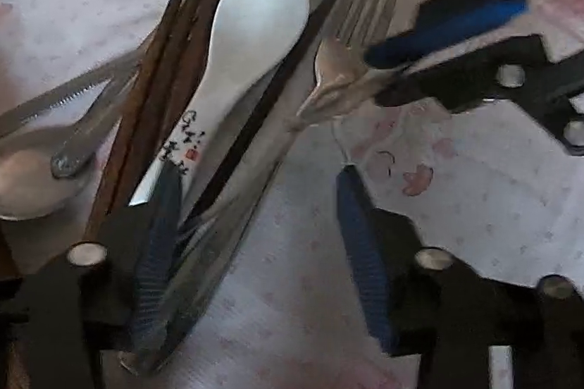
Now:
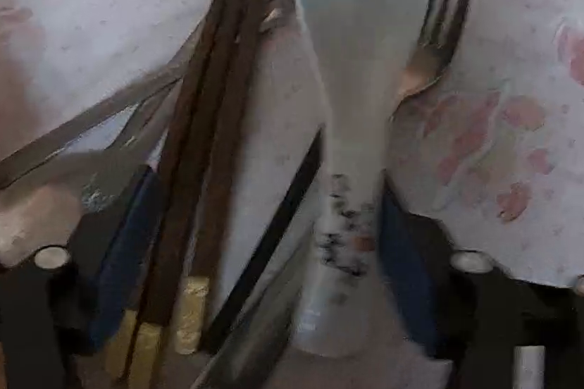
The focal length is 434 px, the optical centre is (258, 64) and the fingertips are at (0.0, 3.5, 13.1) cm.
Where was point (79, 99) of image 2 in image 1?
[50, 82]
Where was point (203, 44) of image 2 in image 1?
[157, 43]
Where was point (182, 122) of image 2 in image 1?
[137, 104]
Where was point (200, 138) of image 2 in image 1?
[152, 116]
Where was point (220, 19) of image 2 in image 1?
[173, 22]
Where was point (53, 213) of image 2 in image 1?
[30, 174]
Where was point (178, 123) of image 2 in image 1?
[134, 105]
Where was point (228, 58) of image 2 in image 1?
[179, 54]
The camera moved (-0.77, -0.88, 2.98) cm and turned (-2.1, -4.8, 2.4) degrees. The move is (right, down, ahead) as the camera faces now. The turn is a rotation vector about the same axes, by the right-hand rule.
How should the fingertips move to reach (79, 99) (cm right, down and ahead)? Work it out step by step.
Same point in image 1: (50, 82)
Lens distortion: large, but it mostly cancels out here
Without the rotation = (50, 82) rotated by (2.1, 4.8, -2.4) degrees = (94, 73)
Parallax in y = 73 - 99 = -26 px
Pixels from centre = 73 - 64 = 9 px
Depth = (focal length · move down - pixels from centre · move ahead) / parallax = (434 · (-0.88) - 9 · 2.98) / (-26) = (-381.92 - 26.82) / (-26) = -408.74 / (-26) = 15.7 cm
Right of the camera ≈ -6.9 cm
Down from the camera ≈ 1.4 cm
From the fingertips = (right, down, depth) - fingertips = (-6.9, 1.4, 15.7) - (0.0, 3.5, 13.1) = (-6.9, -2.1, 2.6) cm
Would closing now pinch that exact spot? no
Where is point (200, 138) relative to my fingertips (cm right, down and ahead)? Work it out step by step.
Same point in image 1: (152, 116)
Lens distortion: small
Without the rotation = (152, 116) rotated by (2.1, 4.8, -2.4) degrees = (192, 103)
Parallax in y = 103 - 138 = -35 px
Pixels from centre = 103 - 64 = 39 px
Depth = (focal length · move down - pixels from centre · move ahead) / parallax = (434 · (-0.88) - 39 · 2.98) / (-35) = (-381.92 - 116.22) / (-35) = -498.14 / (-35) = 14.2 cm
Right of the camera = (x - centre x) · depth / focal length = (200 - 258) · 14.2 / 434 = -1.9 cm
Down from the camera = (y - centre y) · depth / focal length = (138 - 64) · 14.2 / 434 = 2.4 cm
From the fingertips = (right, down, depth) - fingertips = (-1.9, 2.4, 14.2) - (0.0, 3.5, 13.1) = (-1.9, -1.1, 1.1) cm
Would closing now pinch that exact spot? maybe
